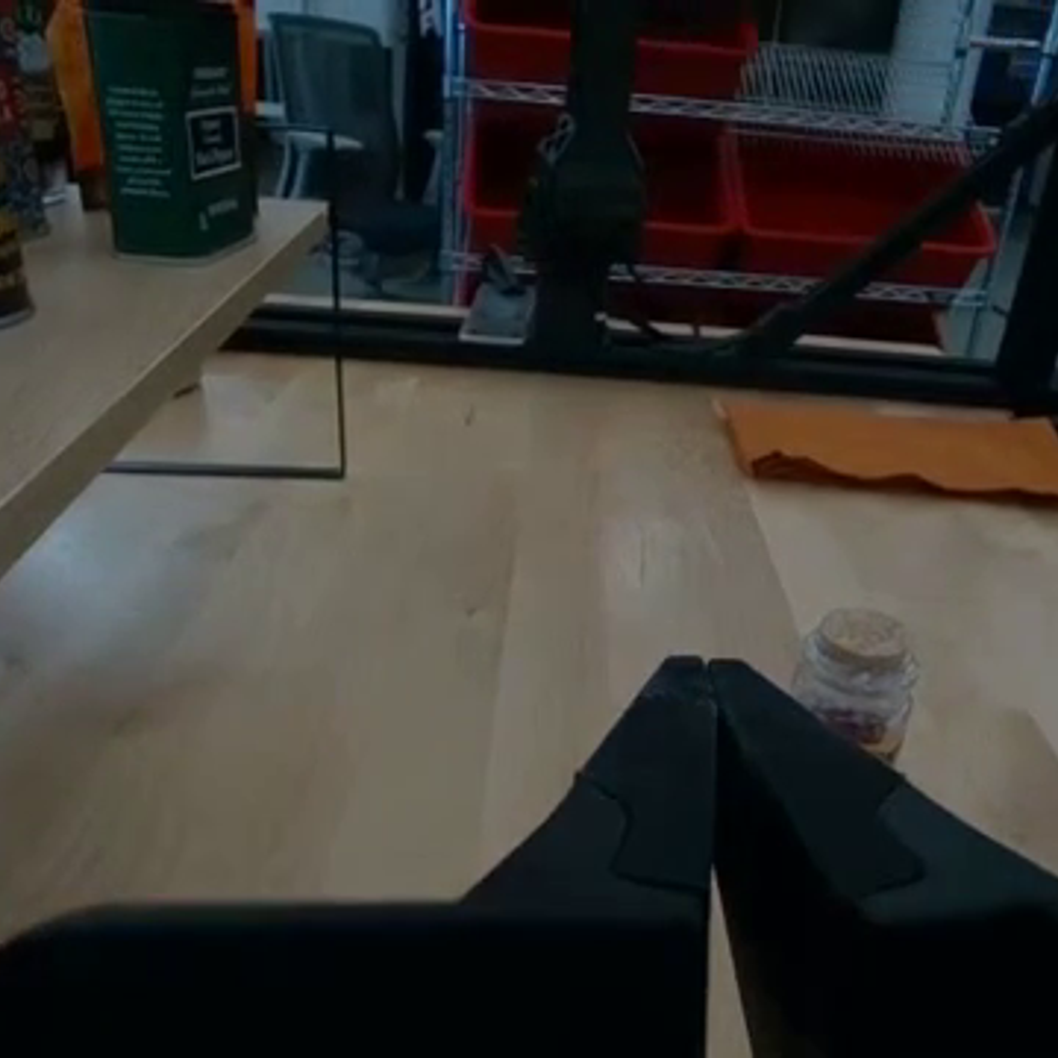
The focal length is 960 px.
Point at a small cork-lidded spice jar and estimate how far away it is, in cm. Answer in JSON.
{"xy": [859, 677], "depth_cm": 31.1}
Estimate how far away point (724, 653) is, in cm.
41.7
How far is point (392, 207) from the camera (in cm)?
343.2
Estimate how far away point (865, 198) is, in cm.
221.2
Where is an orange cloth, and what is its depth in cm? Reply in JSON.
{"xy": [912, 445], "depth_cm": 64.9}
